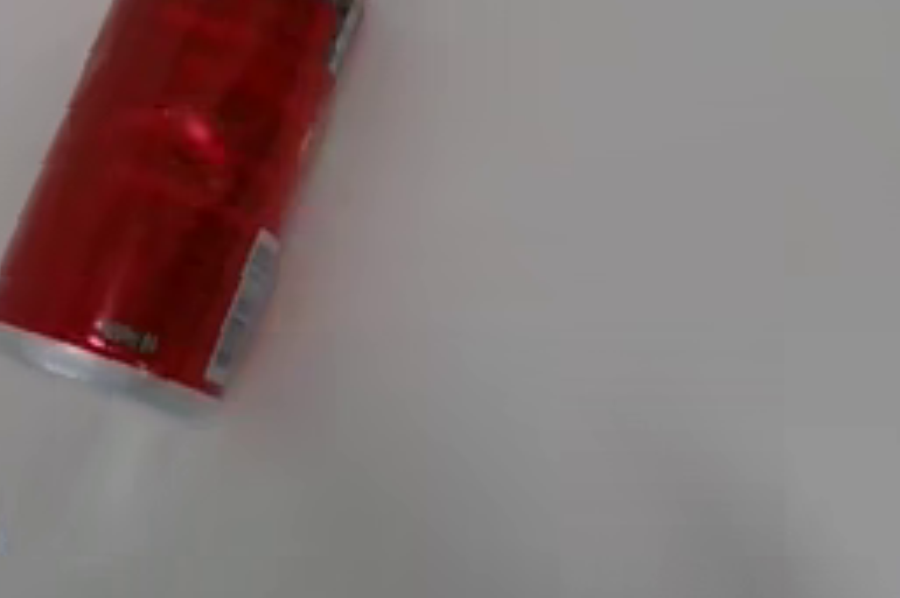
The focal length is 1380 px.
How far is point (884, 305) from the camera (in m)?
0.276
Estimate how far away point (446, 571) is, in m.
0.275
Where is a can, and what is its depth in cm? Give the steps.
Location: (180, 145)
Edges: (72, 95), (300, 192)
Size in pixels = sqrt((300 - 72)**2 + (192 - 95)**2) = 248 px
Real size ~ 5.2 cm
Depth = focal length * real size / size in pixels = 1380 * 5.2 / 248 = 28.9 cm
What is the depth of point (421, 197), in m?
0.307
